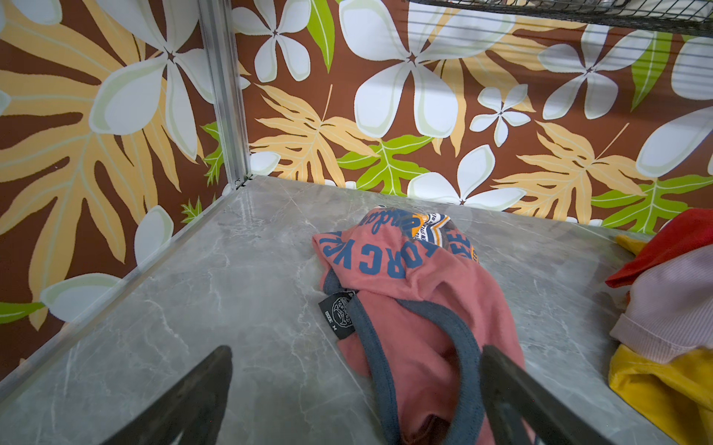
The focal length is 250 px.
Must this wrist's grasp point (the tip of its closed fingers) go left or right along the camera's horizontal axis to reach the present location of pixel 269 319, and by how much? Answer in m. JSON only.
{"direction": "left", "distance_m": 0.086}

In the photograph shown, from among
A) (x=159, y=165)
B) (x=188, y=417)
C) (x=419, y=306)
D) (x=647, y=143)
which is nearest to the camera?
(x=188, y=417)

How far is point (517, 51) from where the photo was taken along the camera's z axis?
1.278 feet

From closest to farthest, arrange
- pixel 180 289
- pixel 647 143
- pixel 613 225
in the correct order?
1. pixel 180 289
2. pixel 647 143
3. pixel 613 225

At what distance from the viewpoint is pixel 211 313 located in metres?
0.25

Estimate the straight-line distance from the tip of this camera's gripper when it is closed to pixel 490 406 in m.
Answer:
0.05

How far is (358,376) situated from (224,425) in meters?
0.10

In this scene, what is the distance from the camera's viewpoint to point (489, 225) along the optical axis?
437 mm

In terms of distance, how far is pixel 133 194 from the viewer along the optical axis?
1.059 feet

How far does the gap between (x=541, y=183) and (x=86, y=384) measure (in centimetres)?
66.9

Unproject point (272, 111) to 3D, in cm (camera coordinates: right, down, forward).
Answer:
(-16.1, -19.8, 48.5)

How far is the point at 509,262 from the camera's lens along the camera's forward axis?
36.3 centimetres

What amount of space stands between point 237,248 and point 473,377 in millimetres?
295

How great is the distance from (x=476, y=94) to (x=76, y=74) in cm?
51.8

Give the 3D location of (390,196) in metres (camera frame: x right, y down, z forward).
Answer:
(0.068, -0.042, 0.484)

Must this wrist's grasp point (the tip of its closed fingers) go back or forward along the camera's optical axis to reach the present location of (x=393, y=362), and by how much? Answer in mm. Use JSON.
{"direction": "forward", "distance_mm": 90}

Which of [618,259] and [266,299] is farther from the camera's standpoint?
[618,259]

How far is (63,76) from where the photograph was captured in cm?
23.5

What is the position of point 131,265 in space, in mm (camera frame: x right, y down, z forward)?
(-302, 58, 337)

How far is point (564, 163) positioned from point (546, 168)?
2.9 cm

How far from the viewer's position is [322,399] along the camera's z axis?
201 mm

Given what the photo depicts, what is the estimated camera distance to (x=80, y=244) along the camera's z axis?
0.27m

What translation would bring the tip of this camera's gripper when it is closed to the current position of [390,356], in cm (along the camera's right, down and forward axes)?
(2.7, 4.5, 9.2)

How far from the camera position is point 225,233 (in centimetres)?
35.5

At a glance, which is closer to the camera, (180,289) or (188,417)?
(188,417)

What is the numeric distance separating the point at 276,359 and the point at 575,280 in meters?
0.39

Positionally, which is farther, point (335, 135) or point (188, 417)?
point (335, 135)
